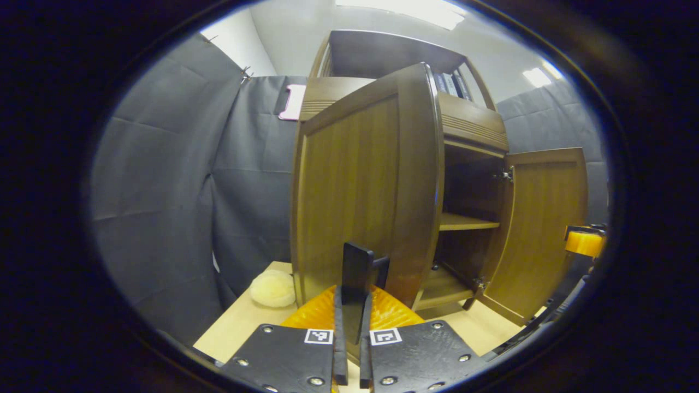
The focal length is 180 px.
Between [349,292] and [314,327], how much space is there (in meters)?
0.043

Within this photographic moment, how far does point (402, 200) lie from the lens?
11.8cm

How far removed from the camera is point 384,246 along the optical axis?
0.130 meters

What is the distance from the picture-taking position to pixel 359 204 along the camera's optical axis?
6.13 inches

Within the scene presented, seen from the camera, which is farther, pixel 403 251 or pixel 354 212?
pixel 354 212

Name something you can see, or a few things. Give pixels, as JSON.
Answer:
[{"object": "light wooden tabletop", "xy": [240, 322]}, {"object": "pale fluffy ball", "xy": [272, 288]}]

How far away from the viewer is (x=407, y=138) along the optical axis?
0.114 metres

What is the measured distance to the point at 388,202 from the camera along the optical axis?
130 millimetres

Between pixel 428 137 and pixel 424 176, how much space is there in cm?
3.0

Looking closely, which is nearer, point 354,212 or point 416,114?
point 416,114

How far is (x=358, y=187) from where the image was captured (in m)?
0.157

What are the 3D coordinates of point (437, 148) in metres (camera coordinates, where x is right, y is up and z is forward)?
(0.055, 0.036, 0.096)

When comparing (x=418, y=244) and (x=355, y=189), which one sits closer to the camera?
(x=418, y=244)

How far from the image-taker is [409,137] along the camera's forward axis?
11.2cm

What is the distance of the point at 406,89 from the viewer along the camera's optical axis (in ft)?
0.360

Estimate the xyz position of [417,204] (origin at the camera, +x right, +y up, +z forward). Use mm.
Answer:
(45, -4, 109)

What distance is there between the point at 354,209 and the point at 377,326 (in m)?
0.114

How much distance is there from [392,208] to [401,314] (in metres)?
0.083
